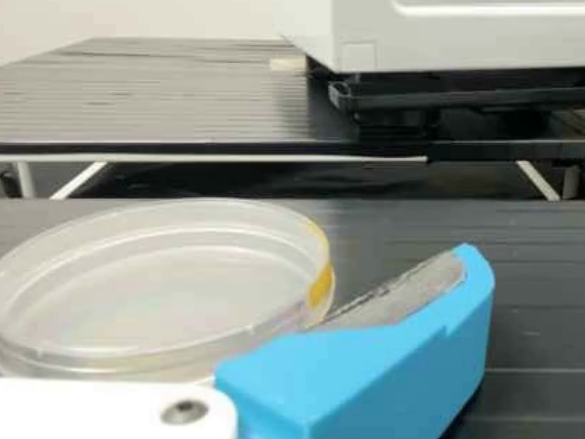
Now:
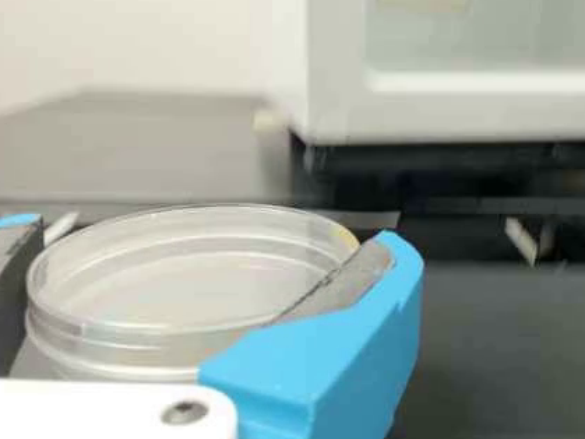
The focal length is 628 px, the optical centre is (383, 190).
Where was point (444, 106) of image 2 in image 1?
[473, 35]
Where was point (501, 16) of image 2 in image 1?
out of view
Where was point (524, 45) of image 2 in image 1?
out of view
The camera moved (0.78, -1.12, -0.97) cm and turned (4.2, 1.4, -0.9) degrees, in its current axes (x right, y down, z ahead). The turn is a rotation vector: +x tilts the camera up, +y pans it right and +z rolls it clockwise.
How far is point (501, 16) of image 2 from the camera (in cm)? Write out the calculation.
Match in image 1: out of view, so can't triangulate
Depth by eye ≈ 67.5 cm
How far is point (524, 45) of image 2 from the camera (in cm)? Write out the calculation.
Match in image 1: out of view, so can't triangulate
Depth by eye ≈ 68.8 cm
